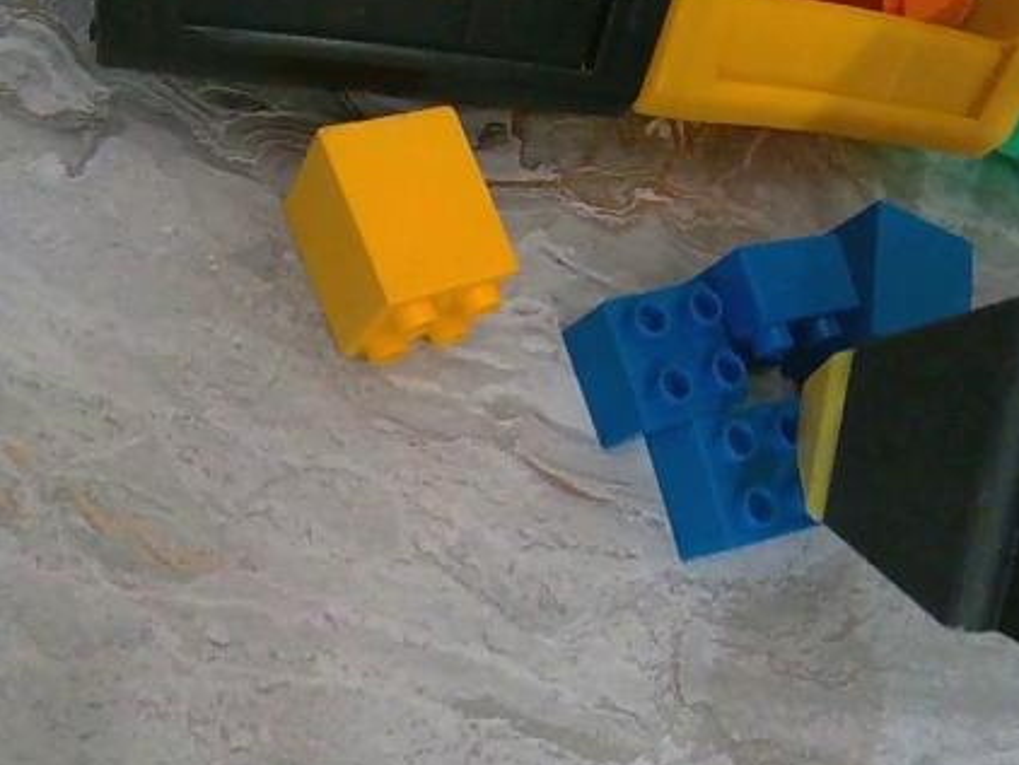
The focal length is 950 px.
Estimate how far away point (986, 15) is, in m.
0.252
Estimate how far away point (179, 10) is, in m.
0.177
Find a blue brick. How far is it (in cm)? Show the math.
Pixel: (725, 464)
Opposite edges: (720, 413), (756, 541)
Apparent span = √((756 - 720)² + (541 - 413)²) = 133 px
Physical span ≈ 3.2 cm
Depth = focal length · physical span / apparent span = 950 · 3.2 / 133 = 22.9 cm
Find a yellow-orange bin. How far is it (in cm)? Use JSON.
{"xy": [747, 59], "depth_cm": 22.0}
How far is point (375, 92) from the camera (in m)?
0.209
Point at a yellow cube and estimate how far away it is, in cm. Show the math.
Pixel: (392, 211)
Opposite edges: (354, 123), (445, 344)
Apparent span = √((445 - 354)² + (344 - 123)²) = 239 px
Physical span ≈ 5.0 cm
Depth = focal length · physical span / apparent span = 950 · 5.0 / 239 = 19.9 cm
